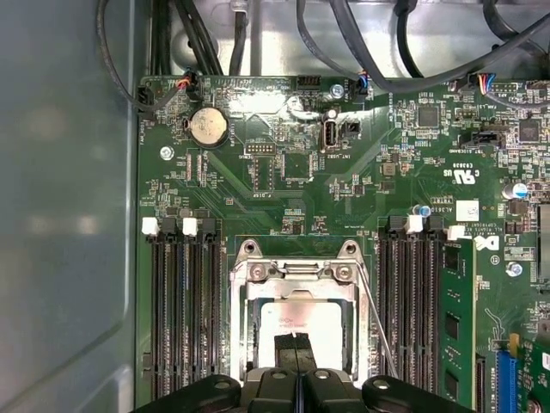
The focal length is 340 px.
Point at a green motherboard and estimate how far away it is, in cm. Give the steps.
Position in the image: (298, 165)
Opposite edges: (137, 240), (543, 246)
Size in the image = √((543 − 137)² + (246 − 240)²) = 406 px
Real size ≈ 22.6 cm
Depth = focal length × real size ÷ size in the image = 340 × 22.6 ÷ 406 = 18.9 cm
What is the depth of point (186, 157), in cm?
18.9
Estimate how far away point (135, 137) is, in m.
0.188
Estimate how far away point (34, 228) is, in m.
0.111
